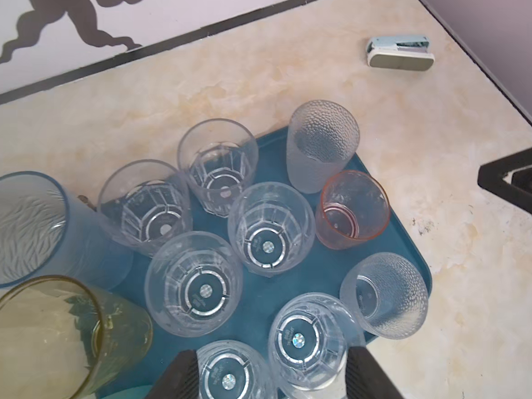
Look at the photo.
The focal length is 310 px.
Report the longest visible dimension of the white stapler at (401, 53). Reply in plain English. Roughly 10.5 centimetres at its longest.
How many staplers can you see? There is one stapler.
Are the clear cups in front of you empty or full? The clear cups look empty.
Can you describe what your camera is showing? A group of mostly clear cups and glasses sits on and around a blue tray on a light, mottled surface, with a small stapler off to the side and dark gripper parts at the edges of the view.
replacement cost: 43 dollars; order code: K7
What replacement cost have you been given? 43 dollars
